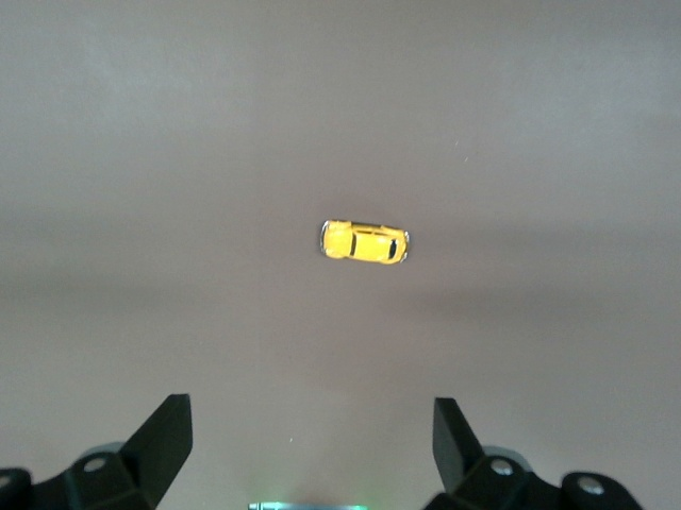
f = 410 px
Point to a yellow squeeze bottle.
not visible
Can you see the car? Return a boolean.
true
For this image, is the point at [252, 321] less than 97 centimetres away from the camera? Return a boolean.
true
